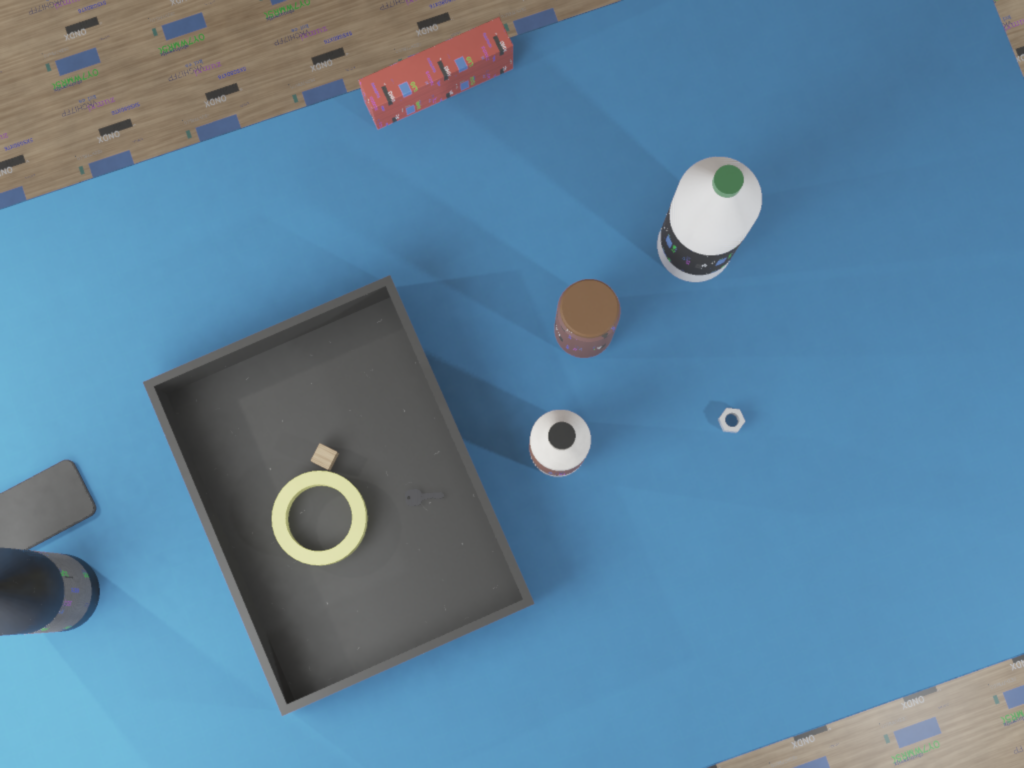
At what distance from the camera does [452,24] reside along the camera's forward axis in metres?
2.900

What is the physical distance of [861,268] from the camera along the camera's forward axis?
1.984 metres

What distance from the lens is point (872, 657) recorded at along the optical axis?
1.927m

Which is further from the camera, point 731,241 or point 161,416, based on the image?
point 161,416

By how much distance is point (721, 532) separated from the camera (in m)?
1.945

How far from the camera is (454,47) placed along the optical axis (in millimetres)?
1928

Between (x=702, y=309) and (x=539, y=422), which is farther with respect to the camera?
(x=702, y=309)

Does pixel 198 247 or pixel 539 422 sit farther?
pixel 198 247

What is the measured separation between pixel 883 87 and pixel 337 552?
0.841m

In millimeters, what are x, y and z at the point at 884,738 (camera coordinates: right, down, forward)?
(602, 573, 2749)

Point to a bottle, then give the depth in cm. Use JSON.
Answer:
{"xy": [708, 218], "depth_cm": 172.9}

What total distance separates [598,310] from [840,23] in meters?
0.500

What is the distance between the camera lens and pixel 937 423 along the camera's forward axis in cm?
196.1

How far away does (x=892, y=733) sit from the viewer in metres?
2.750

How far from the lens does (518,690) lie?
1922 mm

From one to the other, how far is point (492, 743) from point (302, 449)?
0.398m

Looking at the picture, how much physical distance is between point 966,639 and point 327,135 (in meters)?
0.940

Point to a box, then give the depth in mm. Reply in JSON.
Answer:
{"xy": [437, 73], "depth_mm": 1924}

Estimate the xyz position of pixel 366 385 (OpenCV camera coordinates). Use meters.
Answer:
(-0.168, 0.002, 1.963)
